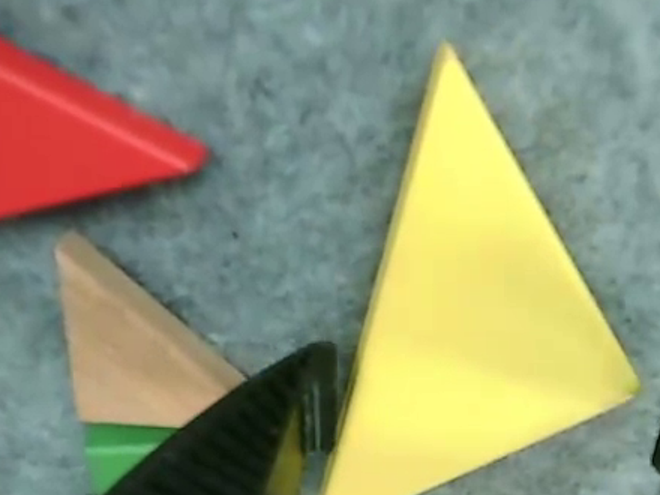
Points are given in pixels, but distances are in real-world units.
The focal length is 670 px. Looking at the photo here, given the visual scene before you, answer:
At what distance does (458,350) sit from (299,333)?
30mm

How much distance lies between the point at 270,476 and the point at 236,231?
1.56 inches

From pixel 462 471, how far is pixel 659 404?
0.04 metres

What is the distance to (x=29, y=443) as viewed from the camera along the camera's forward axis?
5.48 inches

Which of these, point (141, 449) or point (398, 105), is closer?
point (398, 105)

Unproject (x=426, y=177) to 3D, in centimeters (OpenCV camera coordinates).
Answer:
(1.4, -1.0, 9.7)

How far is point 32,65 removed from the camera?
0.316ft

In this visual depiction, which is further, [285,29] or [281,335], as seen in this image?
[281,335]

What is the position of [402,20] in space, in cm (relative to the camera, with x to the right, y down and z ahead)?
(1.0, -3.2, 9.4)

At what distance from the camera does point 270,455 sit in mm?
95

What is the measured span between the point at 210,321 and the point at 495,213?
0.177ft

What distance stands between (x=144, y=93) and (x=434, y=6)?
0.145 ft

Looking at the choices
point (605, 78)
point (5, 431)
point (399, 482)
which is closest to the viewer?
point (605, 78)

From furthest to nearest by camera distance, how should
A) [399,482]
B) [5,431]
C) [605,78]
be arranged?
1. [5,431]
2. [399,482]
3. [605,78]

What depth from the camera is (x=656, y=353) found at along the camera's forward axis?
11.7 centimetres

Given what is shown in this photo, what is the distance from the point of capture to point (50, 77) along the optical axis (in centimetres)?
9.6

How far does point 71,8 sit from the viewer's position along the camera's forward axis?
0.10m

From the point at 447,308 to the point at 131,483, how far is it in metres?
0.05

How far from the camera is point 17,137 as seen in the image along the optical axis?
0.319 feet

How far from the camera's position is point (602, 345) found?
10.4cm

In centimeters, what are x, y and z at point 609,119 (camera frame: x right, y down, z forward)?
(4.2, -1.9, 9.8)

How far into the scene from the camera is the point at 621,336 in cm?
11.6

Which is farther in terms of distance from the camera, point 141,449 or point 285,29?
point 141,449
